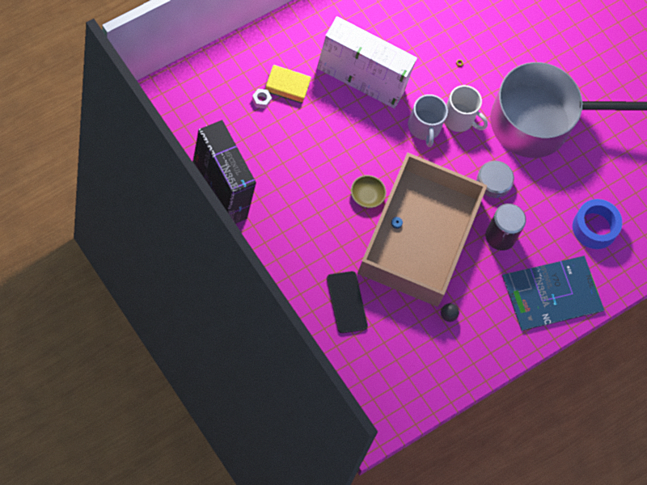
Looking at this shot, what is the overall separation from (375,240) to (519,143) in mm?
420

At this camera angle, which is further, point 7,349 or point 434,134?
point 7,349

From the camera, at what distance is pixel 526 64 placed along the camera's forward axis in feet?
15.648

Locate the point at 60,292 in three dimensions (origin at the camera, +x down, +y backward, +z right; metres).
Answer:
(0.132, -5.369, -0.700)

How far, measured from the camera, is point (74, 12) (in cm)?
570.8

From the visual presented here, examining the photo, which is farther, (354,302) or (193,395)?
(193,395)

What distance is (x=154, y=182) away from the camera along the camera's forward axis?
4.512m

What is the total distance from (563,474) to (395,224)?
1063 millimetres

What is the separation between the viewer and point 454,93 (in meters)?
4.761

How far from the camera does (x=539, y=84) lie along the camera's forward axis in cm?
486.1

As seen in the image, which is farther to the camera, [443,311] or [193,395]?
[193,395]

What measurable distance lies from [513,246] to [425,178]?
262mm

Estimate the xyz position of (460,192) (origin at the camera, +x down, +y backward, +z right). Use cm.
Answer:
(-11.7, -473.5, 32.2)

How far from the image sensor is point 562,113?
191.21 inches

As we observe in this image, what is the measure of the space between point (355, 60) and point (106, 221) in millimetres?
802

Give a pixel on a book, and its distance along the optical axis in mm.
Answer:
[552,293], 4658 mm

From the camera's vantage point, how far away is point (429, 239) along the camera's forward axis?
467.7 centimetres

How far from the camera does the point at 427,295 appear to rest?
458.2cm
